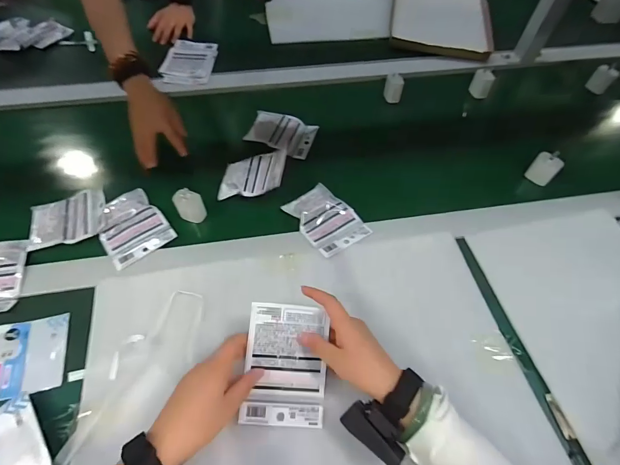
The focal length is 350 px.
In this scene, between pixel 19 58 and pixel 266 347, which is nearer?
pixel 266 347

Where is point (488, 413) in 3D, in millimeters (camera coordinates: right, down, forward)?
(214, 216, 418)

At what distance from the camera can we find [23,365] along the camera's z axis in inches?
17.95

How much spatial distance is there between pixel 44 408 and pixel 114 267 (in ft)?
0.64

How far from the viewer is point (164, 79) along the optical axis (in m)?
0.79

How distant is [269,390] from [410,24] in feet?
3.60

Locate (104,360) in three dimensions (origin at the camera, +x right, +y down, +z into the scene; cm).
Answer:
(-26.1, 16.2, 44.3)

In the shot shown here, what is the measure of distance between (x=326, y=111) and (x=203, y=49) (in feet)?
1.09

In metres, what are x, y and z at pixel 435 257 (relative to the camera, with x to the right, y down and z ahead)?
(0.190, 0.037, 0.530)

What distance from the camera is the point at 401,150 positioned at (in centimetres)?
76.6

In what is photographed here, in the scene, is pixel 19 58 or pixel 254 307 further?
pixel 19 58

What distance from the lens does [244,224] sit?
634mm

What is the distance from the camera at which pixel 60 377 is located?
44.9 centimetres

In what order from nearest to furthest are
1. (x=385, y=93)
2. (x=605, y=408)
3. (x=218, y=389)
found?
(x=218, y=389)
(x=605, y=408)
(x=385, y=93)

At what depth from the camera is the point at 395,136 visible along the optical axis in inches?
30.35

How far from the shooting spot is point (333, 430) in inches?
16.16

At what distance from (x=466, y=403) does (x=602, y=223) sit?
1.286ft

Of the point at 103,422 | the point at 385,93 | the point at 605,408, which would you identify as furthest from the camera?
the point at 385,93

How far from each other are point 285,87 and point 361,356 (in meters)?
0.65

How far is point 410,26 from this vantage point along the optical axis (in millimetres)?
1061

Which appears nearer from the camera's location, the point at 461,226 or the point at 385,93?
the point at 461,226

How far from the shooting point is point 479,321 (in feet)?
1.58

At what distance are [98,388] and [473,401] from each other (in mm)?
461
